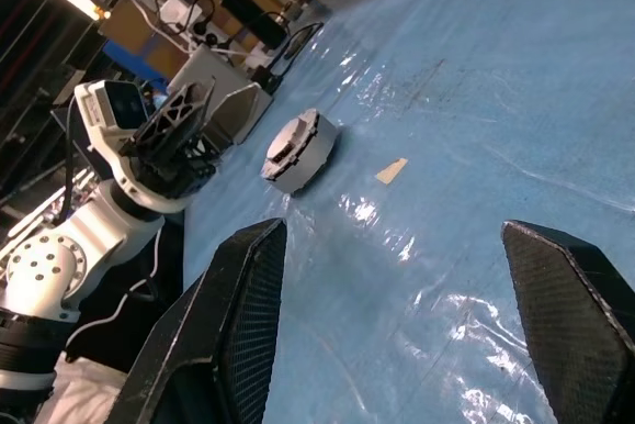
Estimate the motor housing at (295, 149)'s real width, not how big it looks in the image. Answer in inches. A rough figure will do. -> around 3 inches
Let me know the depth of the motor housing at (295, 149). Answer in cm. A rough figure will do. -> around 43 centimeters
